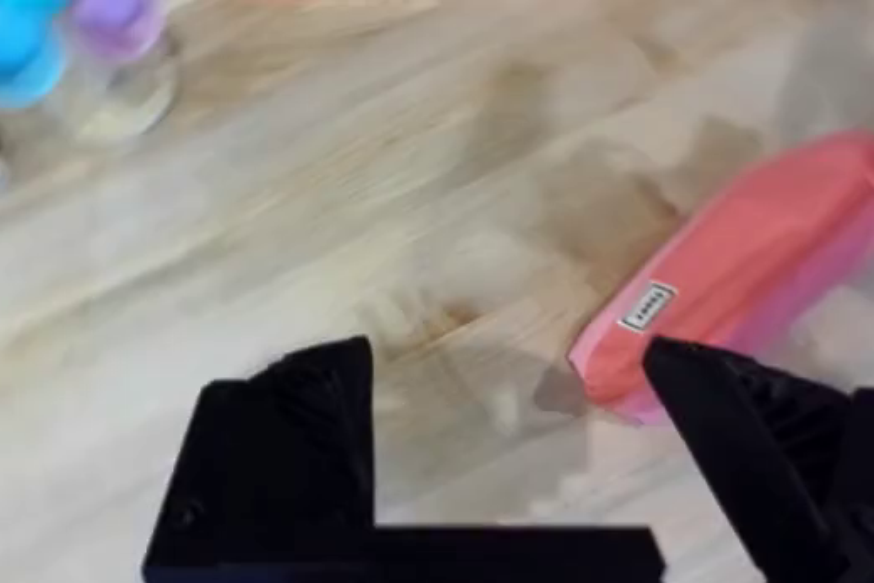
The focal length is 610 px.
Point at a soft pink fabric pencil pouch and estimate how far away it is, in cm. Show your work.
Position in the image: (800, 221)
Edge pixels: (693, 218), (786, 326)
Size in pixels = √((786 - 693)² + (326 - 218)²) = 143 px
True size ≈ 9.0 cm
Depth = focal length · true size / size in pixels = 610 · 9.0 / 143 = 38.4 cm
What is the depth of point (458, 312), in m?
0.437
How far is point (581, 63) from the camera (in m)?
0.462
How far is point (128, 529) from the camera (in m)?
0.418
